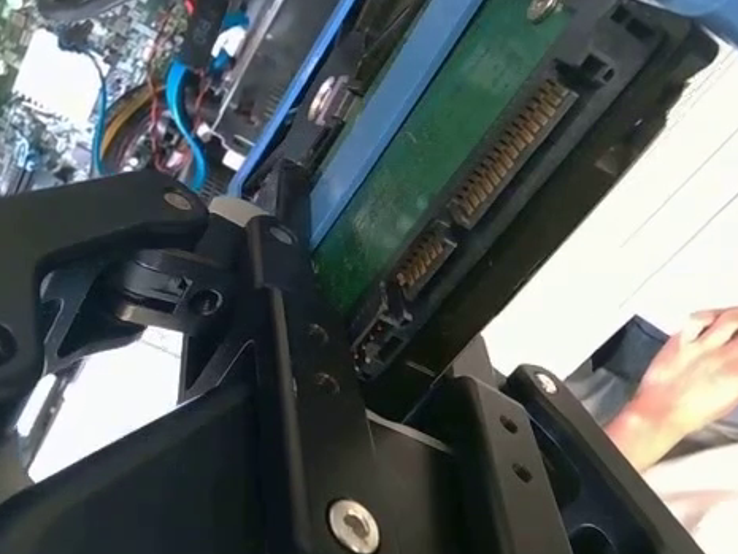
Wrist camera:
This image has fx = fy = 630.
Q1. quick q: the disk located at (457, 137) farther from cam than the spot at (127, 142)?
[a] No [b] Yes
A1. a

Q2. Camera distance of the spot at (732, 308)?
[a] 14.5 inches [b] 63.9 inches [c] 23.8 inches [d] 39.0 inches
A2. c

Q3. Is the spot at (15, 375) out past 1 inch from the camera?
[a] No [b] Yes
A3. b

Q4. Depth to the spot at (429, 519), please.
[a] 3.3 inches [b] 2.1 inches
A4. a

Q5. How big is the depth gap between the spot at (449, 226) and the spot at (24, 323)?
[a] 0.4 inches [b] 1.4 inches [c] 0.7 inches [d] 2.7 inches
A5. b

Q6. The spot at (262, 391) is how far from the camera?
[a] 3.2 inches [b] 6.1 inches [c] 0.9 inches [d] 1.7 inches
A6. a

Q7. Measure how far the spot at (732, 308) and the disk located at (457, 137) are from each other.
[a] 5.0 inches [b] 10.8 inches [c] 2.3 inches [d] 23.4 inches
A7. d

